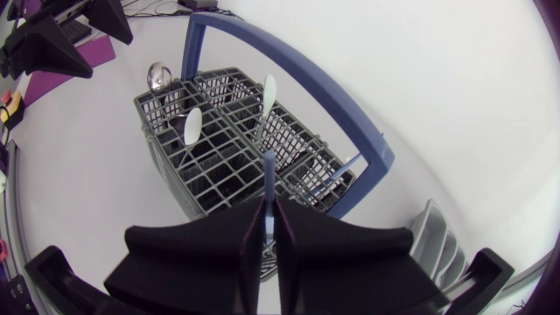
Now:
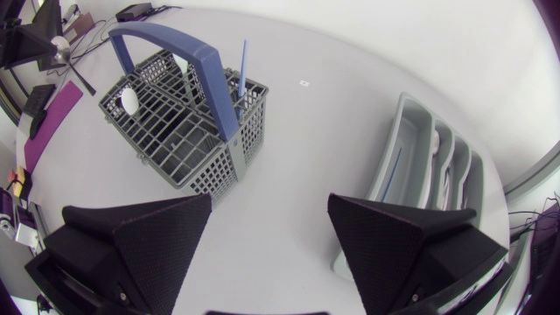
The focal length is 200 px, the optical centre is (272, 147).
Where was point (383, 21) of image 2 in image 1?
[431, 120]
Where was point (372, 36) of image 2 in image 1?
[415, 130]
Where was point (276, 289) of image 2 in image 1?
out of view
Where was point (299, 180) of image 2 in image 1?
hidden
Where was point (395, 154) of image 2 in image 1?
hidden
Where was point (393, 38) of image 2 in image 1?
[433, 139]
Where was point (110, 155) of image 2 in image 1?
[122, 149]
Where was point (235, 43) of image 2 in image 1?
[293, 88]
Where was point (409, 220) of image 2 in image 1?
on the gripper
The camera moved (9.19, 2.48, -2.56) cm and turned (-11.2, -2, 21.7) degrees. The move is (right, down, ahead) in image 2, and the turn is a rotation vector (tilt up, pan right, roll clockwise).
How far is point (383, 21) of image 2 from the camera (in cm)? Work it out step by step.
Same point in image 1: (431, 120)
Lens distortion: too large to triangulate
Depth: about 41.2 cm
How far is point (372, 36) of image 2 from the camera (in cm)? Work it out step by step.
Same point in image 1: (415, 130)
Lens distortion: too large to triangulate
Depth: about 46.9 cm
